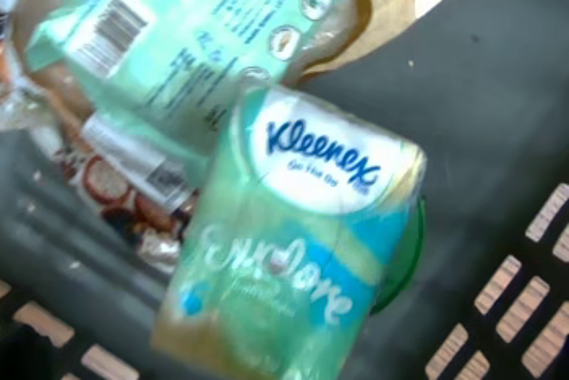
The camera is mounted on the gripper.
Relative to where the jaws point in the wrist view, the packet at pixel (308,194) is 10 millimeters up.
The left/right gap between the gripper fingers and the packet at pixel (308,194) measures 3 millimeters to the right.
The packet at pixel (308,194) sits 129 millimeters from the camera.
